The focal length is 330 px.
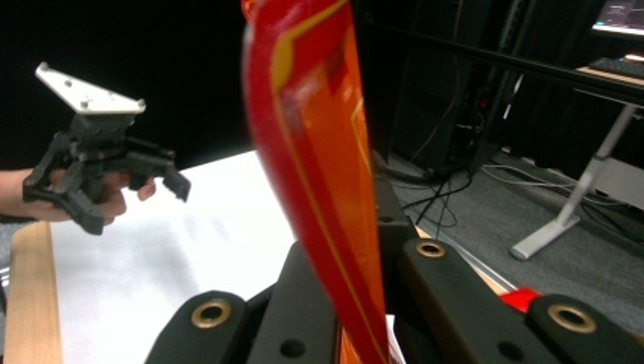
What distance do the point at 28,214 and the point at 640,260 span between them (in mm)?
2022

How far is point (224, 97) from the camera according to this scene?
129.2cm

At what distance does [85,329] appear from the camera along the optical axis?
393 mm

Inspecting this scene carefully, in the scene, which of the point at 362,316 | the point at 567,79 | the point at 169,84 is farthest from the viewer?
the point at 169,84

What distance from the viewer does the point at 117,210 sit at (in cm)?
37.8

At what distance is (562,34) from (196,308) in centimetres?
221.1

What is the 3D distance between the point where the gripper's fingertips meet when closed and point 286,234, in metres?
0.448

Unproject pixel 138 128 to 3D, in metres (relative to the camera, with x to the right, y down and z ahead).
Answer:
(-0.627, -0.188, 1.133)

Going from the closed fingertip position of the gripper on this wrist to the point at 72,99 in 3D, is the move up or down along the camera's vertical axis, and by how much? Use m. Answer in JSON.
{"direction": "up", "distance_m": 0.083}

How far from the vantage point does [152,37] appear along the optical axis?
1052 mm

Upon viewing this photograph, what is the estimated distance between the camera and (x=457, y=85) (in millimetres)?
1421

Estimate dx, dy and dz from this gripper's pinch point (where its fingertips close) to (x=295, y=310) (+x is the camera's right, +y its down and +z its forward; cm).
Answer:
(-1.3, 1.5, -5.4)

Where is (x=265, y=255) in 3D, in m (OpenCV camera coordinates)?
(-0.085, 0.112, 0.506)

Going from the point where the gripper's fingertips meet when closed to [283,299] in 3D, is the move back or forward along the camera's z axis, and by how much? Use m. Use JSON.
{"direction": "back", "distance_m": 0.051}

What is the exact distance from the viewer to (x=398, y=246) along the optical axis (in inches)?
3.16

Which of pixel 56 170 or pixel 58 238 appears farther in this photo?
pixel 58 238

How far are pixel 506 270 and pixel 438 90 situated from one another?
0.822m

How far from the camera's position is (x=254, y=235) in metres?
0.540

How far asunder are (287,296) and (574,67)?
2186 millimetres

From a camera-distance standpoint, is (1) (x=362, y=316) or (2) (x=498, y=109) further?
(2) (x=498, y=109)

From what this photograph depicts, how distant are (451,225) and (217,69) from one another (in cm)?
122.5

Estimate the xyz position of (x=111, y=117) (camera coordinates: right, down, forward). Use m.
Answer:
(-0.201, -0.063, 0.316)

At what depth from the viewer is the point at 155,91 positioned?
1.127m

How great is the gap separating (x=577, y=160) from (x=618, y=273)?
72.3 centimetres

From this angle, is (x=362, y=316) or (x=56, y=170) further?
(x=56, y=170)

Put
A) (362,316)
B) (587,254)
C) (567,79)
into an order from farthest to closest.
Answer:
(587,254) → (567,79) → (362,316)

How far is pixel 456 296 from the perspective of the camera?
0.059 m
